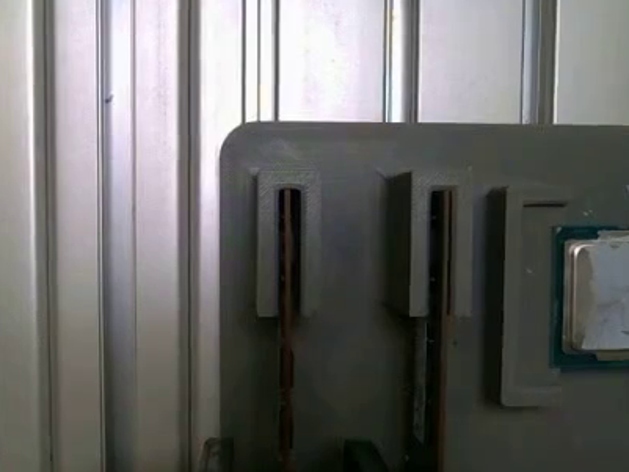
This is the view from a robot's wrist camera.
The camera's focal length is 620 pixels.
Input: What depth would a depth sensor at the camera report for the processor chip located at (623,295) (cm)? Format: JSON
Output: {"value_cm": 16.7}
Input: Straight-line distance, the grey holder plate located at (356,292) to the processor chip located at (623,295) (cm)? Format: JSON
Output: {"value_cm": 6.8}
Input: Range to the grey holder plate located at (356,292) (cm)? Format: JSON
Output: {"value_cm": 16.7}
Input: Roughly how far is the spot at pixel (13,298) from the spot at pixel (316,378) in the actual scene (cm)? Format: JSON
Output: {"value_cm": 8.6}
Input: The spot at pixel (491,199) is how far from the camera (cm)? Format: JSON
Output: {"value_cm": 17.0}
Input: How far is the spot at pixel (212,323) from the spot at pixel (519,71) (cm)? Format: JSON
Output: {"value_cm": 11.2}
